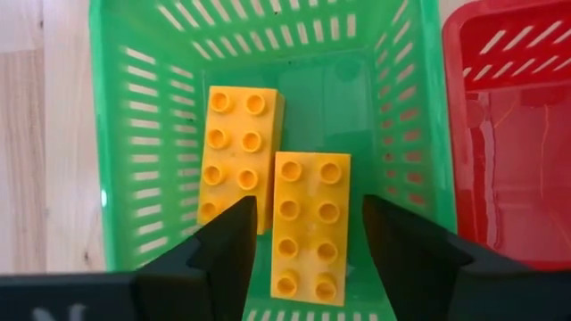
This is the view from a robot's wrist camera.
Which vertical edge of the picture, right or left, is furthest from the red basket seen at (x=508, y=134)?
Options: right | left
=> left
If this photo were cropped to just its right half, would most of the red basket seen at (x=508, y=134) survive the crop?
Options: no | yes
=> yes
